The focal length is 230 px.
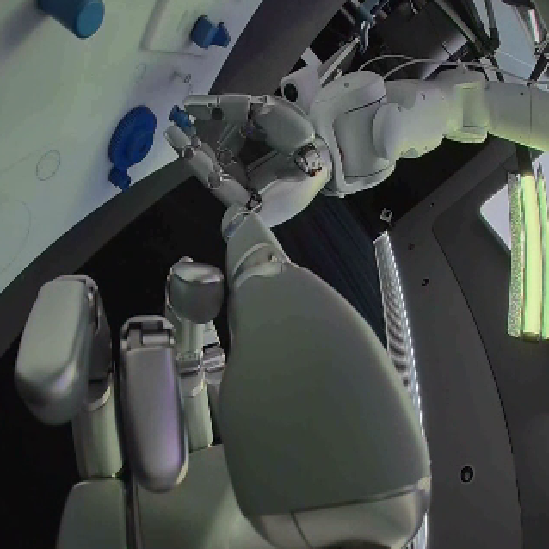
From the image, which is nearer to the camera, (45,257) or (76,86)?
(76,86)

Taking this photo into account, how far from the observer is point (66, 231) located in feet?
0.611

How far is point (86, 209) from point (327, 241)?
177.9 cm

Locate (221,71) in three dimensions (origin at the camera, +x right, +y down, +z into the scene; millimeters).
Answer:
(-72, -244, 294)

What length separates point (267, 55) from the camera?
0.392 m

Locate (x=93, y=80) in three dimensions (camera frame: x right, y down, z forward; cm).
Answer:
(-12.6, -11.9, 11.6)

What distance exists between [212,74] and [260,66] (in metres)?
0.184

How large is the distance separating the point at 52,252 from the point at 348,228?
2501mm

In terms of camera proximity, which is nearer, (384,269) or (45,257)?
(45,257)

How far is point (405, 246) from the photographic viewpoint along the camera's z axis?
273.3 centimetres

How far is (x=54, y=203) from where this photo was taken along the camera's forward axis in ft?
0.481

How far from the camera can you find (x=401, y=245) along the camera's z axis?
2.800 metres

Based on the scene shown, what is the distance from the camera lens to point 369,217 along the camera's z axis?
3165 millimetres

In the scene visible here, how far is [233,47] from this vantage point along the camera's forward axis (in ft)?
0.883

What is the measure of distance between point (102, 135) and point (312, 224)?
1656 mm

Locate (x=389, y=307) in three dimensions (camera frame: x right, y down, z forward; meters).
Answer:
(1.290, 0.267, 2.415)

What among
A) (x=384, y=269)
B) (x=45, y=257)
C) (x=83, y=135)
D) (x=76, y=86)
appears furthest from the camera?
(x=384, y=269)

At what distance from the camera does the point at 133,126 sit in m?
0.185

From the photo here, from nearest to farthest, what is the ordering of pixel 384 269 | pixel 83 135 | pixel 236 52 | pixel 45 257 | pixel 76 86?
pixel 76 86
pixel 83 135
pixel 45 257
pixel 236 52
pixel 384 269

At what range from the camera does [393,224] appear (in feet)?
10.296

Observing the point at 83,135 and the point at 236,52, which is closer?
the point at 83,135

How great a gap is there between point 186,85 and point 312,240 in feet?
4.832

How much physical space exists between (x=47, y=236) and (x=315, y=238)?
1659 millimetres
